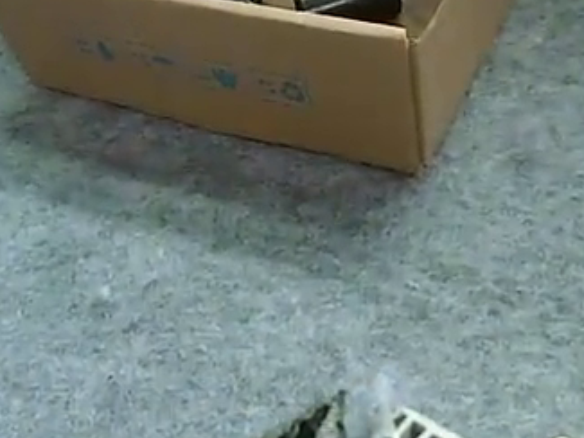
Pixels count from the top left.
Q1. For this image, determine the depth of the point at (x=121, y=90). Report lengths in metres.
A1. Approximately 0.282 metres.

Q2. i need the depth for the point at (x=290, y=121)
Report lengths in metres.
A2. Approximately 0.252 metres.

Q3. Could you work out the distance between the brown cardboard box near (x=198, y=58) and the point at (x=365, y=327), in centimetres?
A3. Approximately 9.5 centimetres.

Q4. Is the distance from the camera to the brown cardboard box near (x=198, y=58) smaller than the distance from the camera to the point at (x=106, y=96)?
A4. Yes.

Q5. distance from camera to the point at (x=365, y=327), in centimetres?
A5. Approximately 21.7 centimetres.

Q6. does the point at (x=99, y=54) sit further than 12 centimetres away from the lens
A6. Yes.

